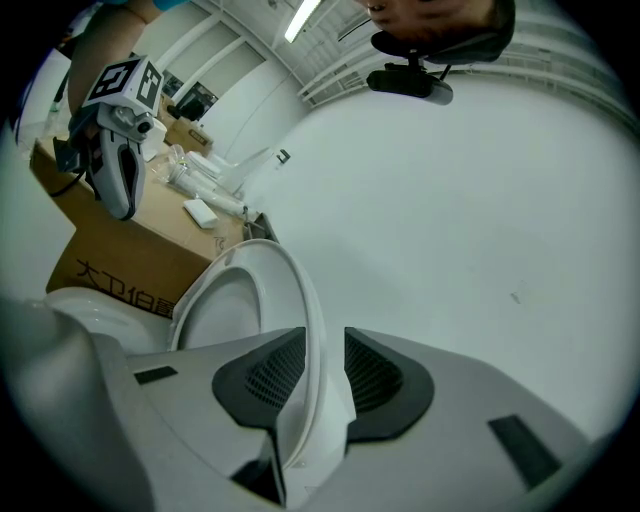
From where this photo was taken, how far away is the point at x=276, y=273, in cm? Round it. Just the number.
17

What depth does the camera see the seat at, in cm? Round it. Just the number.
14

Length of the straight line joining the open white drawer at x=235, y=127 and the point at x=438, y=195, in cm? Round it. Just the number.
not visible

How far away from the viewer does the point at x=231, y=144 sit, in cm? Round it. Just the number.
246

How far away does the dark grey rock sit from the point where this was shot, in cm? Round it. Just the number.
no dark grey rock in view

